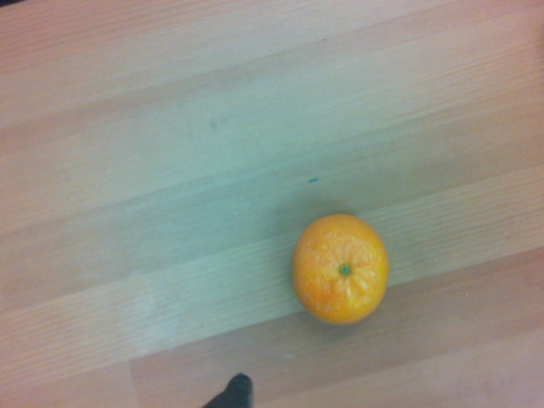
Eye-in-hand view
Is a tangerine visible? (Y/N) Y
